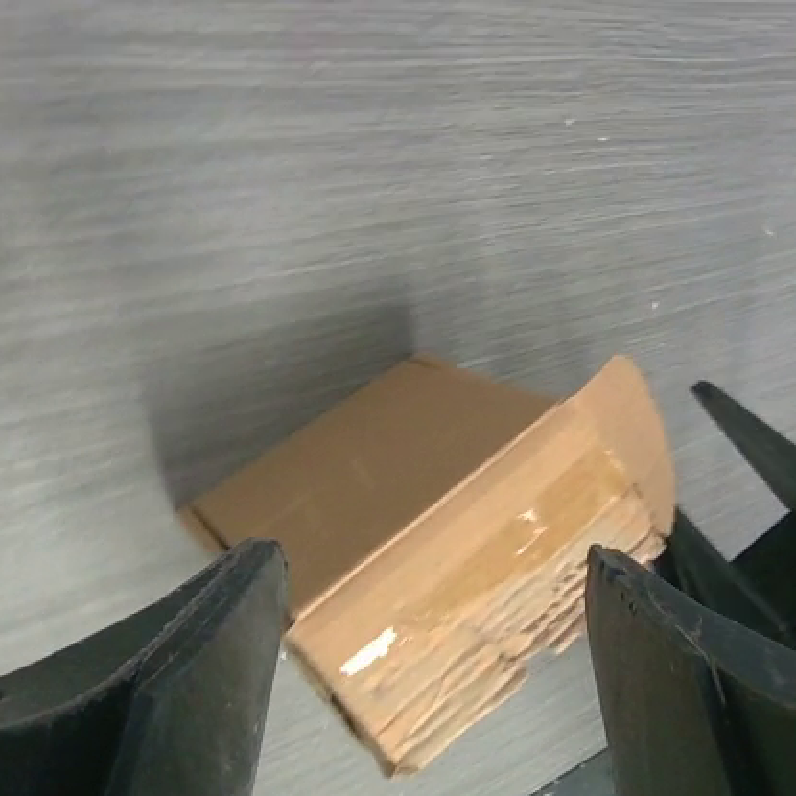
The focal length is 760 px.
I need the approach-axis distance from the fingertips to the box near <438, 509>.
about 4.3 centimeters
